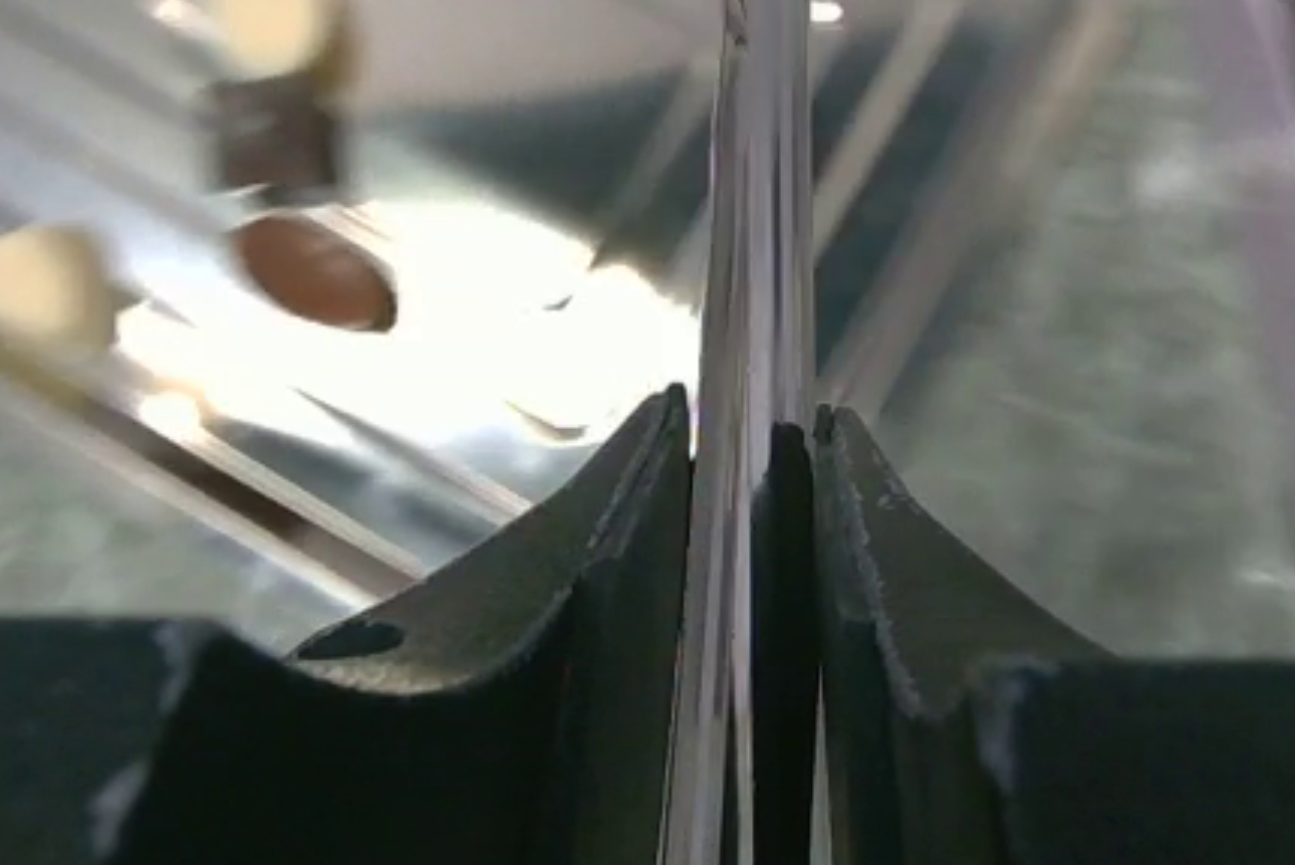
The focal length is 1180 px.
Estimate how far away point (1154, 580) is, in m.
0.301
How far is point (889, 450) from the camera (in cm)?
30.0
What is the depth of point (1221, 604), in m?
0.301
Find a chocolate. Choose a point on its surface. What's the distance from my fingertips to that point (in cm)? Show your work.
Where the fingertips would meet: pixel (756, 428), depth: about 14.9 cm
Chocolate: pixel (308, 266), depth: about 27.8 cm
Ahead = object depth - fingertip depth = 27.8 - 14.9 = 12.9 cm
Right of the fingertips: about -11.1 cm
Down from the fingertips: about -2.3 cm
Distance = sqrt(ahead^2 + right^2 + down^2) = sqrt(12.9^2 + (-11.1)^2 + (-2.3)^2) = 17.2 cm
